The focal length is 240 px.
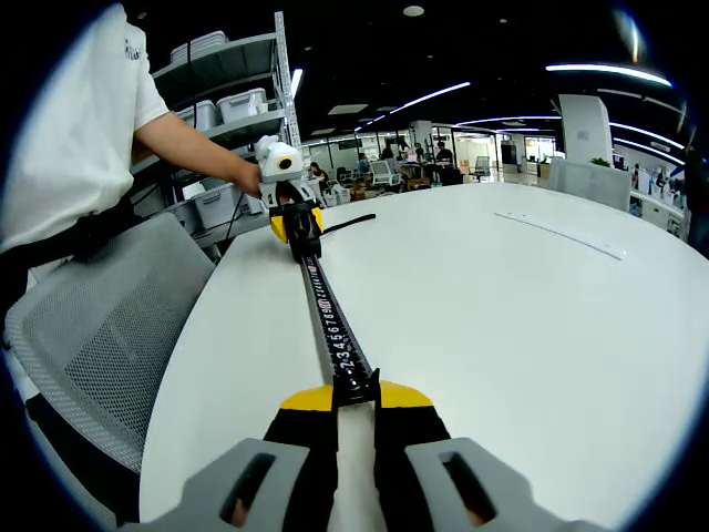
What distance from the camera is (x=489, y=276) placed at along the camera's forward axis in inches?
8.79

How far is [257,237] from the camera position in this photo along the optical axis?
569 mm

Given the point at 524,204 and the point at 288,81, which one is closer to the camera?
the point at 524,204

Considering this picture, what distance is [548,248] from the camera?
25.4 cm

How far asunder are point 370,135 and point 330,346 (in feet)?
21.127

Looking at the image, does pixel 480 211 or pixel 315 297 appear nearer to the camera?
pixel 315 297

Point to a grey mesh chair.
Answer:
(94,333)

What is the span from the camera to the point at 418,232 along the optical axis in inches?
15.12

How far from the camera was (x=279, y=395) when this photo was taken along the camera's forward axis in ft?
0.447

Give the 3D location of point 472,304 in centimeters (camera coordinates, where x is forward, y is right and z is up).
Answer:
(18.9, 10.1, -2.6)

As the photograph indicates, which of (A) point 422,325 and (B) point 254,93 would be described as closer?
(A) point 422,325

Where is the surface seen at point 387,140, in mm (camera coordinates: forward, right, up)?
(5372, 745, 3504)

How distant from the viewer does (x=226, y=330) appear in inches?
8.30

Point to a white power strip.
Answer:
[559, 235]

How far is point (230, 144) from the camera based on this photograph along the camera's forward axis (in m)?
1.179

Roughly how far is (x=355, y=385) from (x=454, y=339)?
0.084 meters

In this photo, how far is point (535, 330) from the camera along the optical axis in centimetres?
14.1

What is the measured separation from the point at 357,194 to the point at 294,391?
513.0 cm

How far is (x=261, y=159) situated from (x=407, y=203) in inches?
16.04
